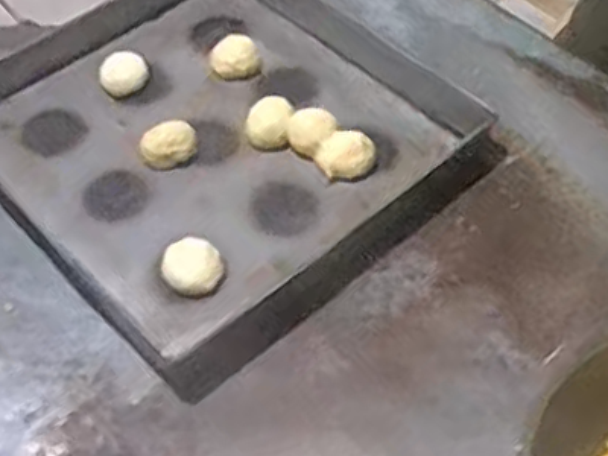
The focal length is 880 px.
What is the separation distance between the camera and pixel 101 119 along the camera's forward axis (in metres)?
0.991

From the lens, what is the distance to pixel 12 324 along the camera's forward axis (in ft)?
2.758

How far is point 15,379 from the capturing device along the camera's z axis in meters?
0.811

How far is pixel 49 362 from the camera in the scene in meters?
0.819

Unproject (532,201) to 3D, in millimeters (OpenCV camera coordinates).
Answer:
(240, -30, 961)

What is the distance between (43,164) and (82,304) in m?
0.197

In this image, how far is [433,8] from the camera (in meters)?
1.147

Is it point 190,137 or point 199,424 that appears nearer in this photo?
point 199,424

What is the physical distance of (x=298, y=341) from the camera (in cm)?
85.4

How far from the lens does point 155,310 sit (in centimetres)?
87.6

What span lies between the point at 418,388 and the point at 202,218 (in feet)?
0.920

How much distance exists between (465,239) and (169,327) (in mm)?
316

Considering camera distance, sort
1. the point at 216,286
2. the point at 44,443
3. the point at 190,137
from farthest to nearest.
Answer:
the point at 190,137, the point at 216,286, the point at 44,443

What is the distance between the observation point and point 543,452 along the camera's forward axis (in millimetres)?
722

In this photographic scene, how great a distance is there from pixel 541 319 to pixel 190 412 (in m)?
0.345

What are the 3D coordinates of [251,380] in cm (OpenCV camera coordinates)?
(-5.1, 14.1, 82.6)

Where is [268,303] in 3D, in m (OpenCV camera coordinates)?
(-0.035, 0.069, 0.821)

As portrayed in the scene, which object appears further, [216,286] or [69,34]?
[69,34]

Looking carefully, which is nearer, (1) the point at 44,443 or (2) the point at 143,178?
(1) the point at 44,443

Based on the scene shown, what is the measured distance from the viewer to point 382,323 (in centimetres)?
86.4

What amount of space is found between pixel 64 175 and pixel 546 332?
518 mm

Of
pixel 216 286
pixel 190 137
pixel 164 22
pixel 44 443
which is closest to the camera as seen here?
pixel 44 443

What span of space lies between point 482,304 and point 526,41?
0.411 metres
